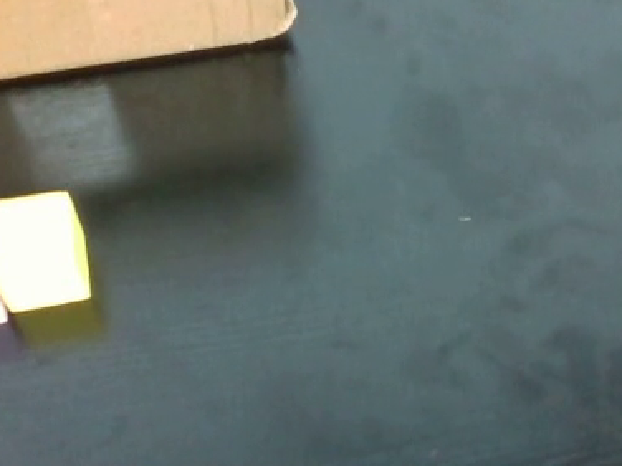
Input: What's the camera depth reading for the spot at pixel (240, 390)? Reply in plain English.
Output: I'd say 43.0 cm.
Input: Say the depth of the spot at pixel (308, 415). Reply in plain English.
Output: I'd estimate 42.4 cm.
Input: Can you tell how far the spot at pixel (402, 129) is from the camera? Reply in plain English.
Output: I'd say 51.3 cm.
Input: What is the distance between the camera and the spot at pixel (434, 440)? Reply in plain English.
Output: I'd say 41.7 cm.
Input: need distance the spot at pixel (308, 415) to the spot at pixel (240, 390)
Reply in plain English.
Output: Straight line: 3.1 cm.
Input: Along the viewing direction, how far away is the spot at pixel (563, 25)? Reply in plain English.
Output: Roughly 55.5 cm from the viewpoint.
Input: depth from camera for the spot at pixel (566, 4)
Reply in plain English.
Output: It's 56.5 cm away.
